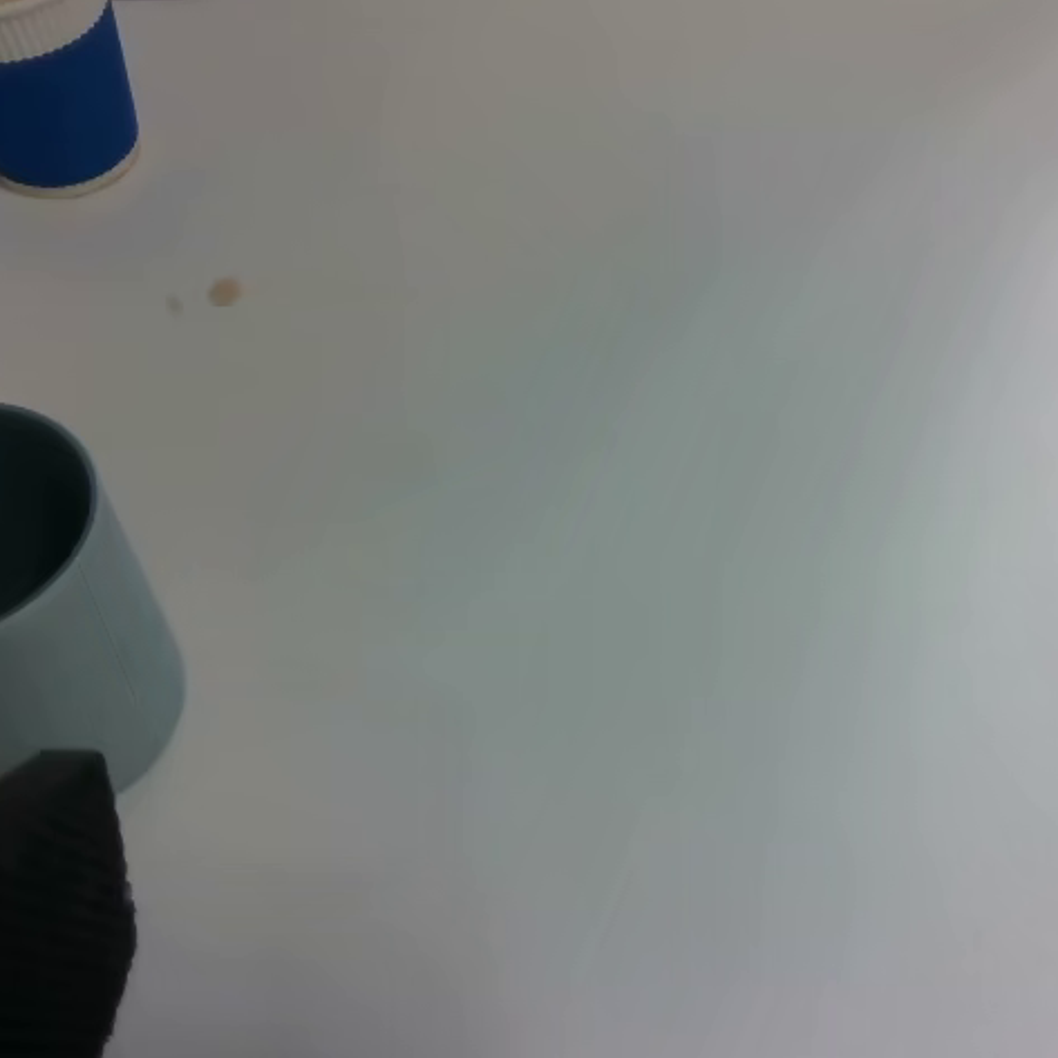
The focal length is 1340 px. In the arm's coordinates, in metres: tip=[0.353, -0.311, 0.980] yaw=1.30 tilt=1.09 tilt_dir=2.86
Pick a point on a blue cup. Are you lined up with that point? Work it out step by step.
Blue cup: pixel (30, 68)
Going straight down, the gripper lands: below the image
Gap right in the image ≈ -0.207 m
Gap up in the image ≈ 0.365 m
Image right, in the arm's axes = (cos(yaw), sin(yaw)) = (cos(1.30), sin(1.30)) = (0.267, 0.964)
Image up, in the arm's axes = (-sin(yaw), cos(yaw)) = (-0.964, 0.267)
Move = gap right × image right + gap up × image up = -0.207 × (0.267, 0.964) + 0.365 × (-0.964, 0.267) = (-0.407, -0.102) m
Goal = tip + move = (0.353, -0.311) + (-0.407, -0.102) = (-0.054, -0.413) m
Length of the move = √((-0.407)² + (-0.102)²) = 0.420 m
Lined up (within 0.02 m)? 0.420 ≥ 0.02, so no
